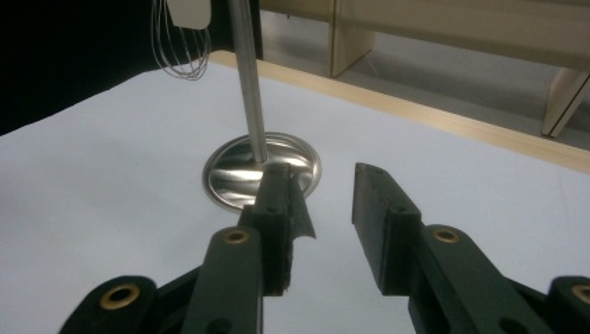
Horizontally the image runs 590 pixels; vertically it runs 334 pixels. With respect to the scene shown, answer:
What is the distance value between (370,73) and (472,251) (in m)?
2.105

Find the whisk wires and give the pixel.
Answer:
[182, 48]

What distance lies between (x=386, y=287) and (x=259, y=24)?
158.5cm

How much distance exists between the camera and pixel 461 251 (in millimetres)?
63

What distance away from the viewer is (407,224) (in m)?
0.073

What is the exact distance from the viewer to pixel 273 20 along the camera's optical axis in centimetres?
268.5

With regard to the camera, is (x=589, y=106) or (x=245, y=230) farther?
(x=589, y=106)

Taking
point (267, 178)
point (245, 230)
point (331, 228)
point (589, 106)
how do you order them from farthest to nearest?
1. point (589, 106)
2. point (331, 228)
3. point (267, 178)
4. point (245, 230)

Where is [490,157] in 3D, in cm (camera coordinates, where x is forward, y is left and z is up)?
(38.6, -25.2, 1.1)

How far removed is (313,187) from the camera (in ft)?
1.161

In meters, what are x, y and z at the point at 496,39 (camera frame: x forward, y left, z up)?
(1.347, -0.906, 0.570)

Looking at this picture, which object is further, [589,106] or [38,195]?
[589,106]

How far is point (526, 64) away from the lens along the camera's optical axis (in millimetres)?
2047

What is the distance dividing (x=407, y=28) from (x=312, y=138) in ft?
4.602

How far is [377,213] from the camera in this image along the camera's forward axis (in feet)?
0.263

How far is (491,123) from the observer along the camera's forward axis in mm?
1566

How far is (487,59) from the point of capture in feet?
6.957

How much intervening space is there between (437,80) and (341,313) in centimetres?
200.1
